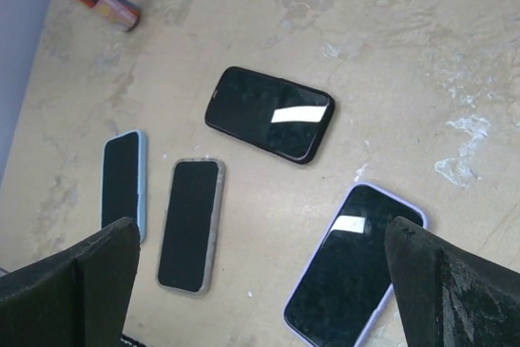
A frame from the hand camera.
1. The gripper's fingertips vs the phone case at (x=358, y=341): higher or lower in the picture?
Higher.
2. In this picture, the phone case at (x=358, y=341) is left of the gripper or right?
Right.
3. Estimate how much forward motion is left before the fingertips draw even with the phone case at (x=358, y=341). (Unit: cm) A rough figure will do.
3 cm.
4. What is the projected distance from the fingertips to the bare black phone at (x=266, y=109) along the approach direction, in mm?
249 mm.
